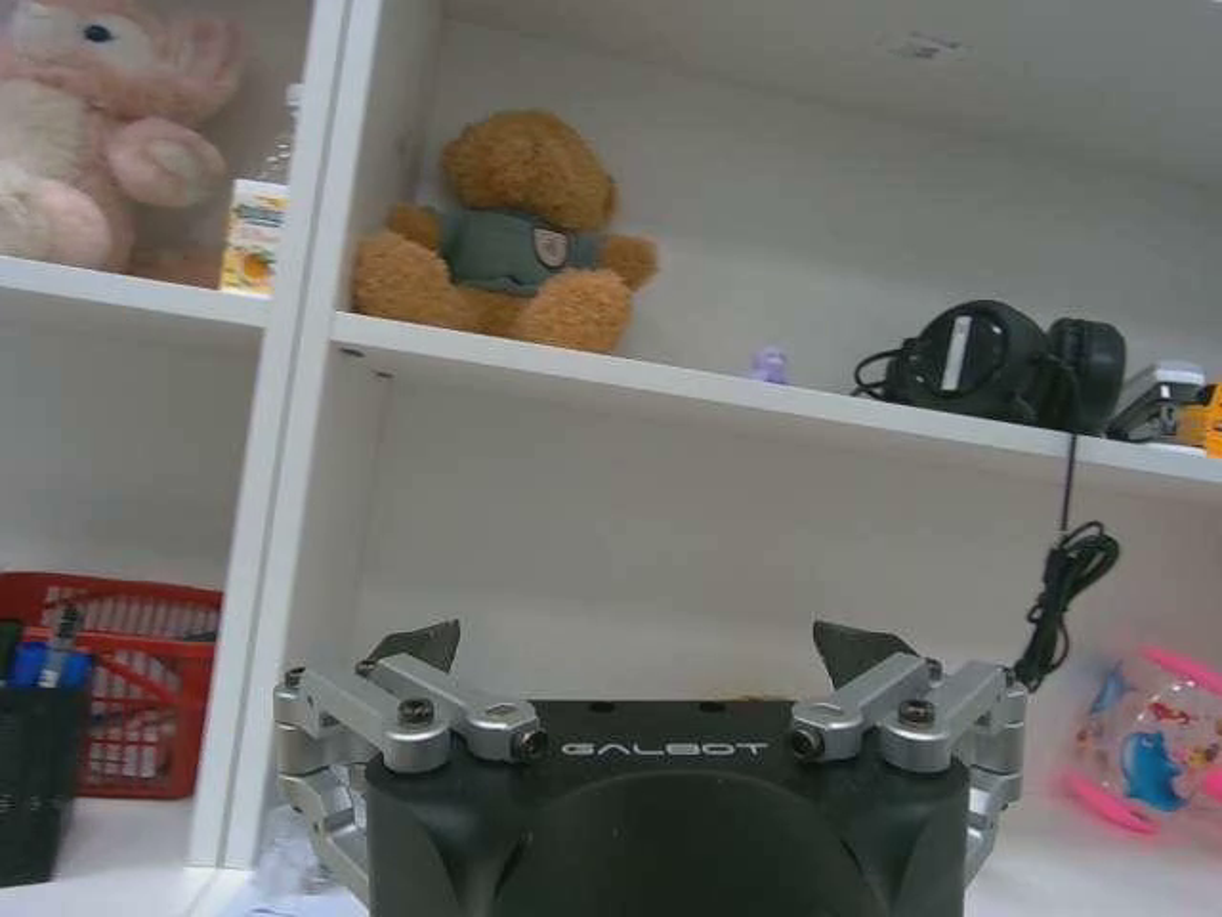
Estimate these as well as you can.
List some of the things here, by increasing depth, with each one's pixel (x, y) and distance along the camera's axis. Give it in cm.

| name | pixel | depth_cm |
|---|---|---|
| clear plastic bottle | [289, 870] | 42.8 |
| red plastic basket | [151, 644] | 49.2 |
| clear plastic bottle | [275, 167] | 54.5 |
| black headphones | [978, 358] | 55.4 |
| pink plush toy | [102, 102] | 55.8 |
| small purple toy | [768, 363] | 57.9 |
| brown teddy bear | [526, 255] | 61.2 |
| pink transparent toy drum | [1148, 747] | 69.6 |

